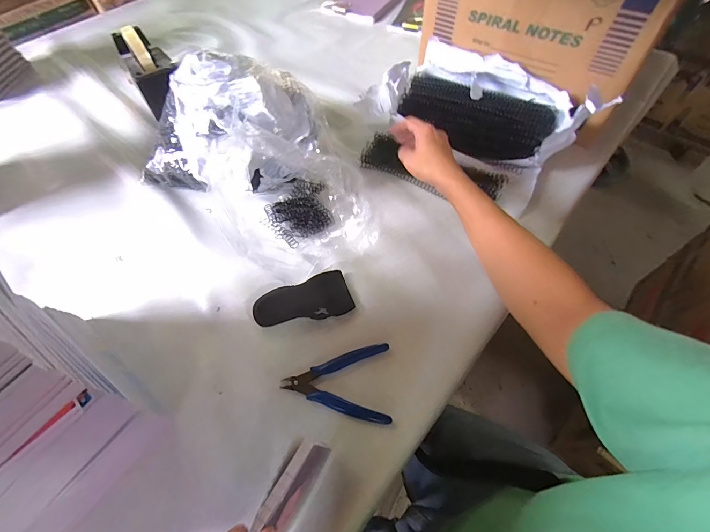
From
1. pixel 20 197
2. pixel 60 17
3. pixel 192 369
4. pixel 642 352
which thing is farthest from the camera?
pixel 60 17

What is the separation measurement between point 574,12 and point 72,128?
857 mm

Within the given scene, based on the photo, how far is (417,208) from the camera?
0.515 metres

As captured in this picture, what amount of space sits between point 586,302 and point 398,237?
0.242 metres

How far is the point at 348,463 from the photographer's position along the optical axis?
335 mm

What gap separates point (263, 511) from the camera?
194 millimetres

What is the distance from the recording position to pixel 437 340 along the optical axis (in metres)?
0.401

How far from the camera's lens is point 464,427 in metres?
0.513

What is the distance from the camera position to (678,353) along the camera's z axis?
0.224m

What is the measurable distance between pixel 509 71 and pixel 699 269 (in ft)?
2.599

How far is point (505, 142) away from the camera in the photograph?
0.539m

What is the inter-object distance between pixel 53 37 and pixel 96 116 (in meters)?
0.382

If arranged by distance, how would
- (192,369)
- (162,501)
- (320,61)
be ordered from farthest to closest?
(320,61), (192,369), (162,501)

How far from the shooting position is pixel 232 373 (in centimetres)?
39.4

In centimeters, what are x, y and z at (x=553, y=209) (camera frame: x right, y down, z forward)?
(29.1, -8.2, 49.8)

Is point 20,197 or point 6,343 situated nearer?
point 6,343

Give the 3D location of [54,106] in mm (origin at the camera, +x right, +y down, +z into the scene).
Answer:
(-598, -317, 676)

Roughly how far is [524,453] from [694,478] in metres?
0.309

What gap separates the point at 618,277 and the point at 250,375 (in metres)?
1.414

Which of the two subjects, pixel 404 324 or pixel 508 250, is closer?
pixel 508 250

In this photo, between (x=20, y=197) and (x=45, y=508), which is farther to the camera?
(x=20, y=197)

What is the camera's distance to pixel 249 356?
1.318 ft

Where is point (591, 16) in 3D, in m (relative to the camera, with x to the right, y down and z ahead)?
(0.308, -0.324, 0.442)
